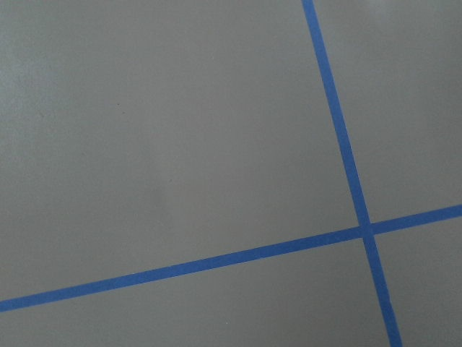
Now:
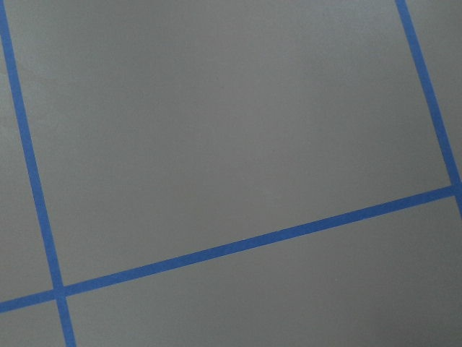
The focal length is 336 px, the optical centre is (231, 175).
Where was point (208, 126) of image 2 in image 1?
[108, 151]
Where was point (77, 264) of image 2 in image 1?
out of view
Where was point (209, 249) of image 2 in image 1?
[100, 281]
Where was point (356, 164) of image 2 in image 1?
[258, 198]
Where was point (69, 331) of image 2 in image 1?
out of view
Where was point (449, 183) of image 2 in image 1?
[357, 224]
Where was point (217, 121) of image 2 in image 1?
[118, 147]
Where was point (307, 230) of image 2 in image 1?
[202, 267]
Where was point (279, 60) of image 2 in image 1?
[185, 86]
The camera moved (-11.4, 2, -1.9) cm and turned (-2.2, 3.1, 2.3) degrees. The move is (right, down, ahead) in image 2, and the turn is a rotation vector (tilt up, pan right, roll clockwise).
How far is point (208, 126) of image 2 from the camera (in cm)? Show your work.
Match in image 1: (108, 151)
Lens distortion: small
Without the rotation = (108, 151) rotated by (2.2, -3.1, -2.3) degrees = (85, 143)
Shift in x = 85 - 208 = -123 px
Pixels from centre = 85 - 231 = -146 px
Depth = (focal length · move right - pixels from centre · move ahead) / shift = (336 · (-11.4) - (-146) · (-1.9)) / (-123) = (-3830.4 - 277.4) / (-123) = -4107.8 / (-123) = 33.4 cm
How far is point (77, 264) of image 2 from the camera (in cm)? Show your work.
Match in image 1: out of view, so can't triangulate
Estimated depth ≈ 33.1 cm
